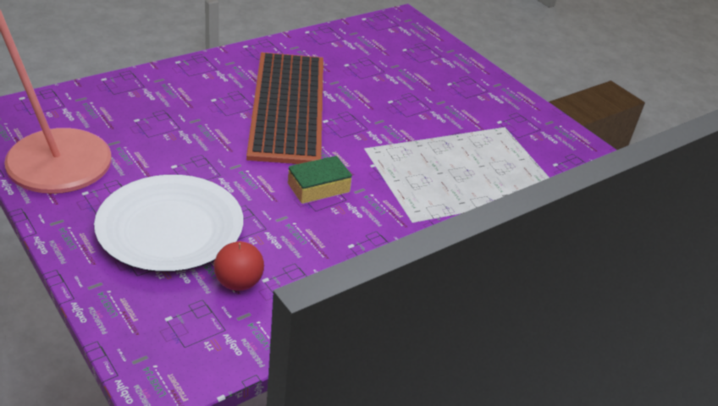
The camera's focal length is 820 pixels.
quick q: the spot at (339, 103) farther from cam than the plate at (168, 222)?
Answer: Yes.
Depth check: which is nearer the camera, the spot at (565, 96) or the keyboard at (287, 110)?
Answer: keyboard at (287, 110)
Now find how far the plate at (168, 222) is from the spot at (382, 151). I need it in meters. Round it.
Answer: 0.4
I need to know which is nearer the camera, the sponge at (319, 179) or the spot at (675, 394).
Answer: spot at (675, 394)
